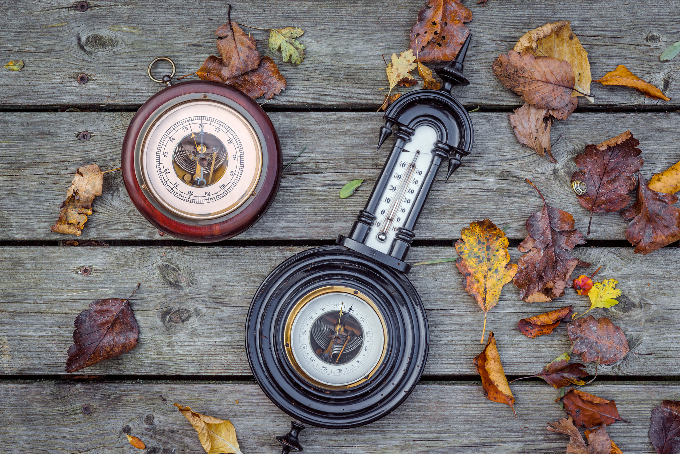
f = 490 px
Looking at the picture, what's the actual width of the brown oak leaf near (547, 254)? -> 82 millimetres
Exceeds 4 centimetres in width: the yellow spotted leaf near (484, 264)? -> Yes
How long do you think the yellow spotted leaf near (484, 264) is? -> 136 millimetres
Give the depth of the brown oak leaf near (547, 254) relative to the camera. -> 559 millimetres
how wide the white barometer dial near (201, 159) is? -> 124 millimetres
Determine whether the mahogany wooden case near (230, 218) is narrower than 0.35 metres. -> Yes
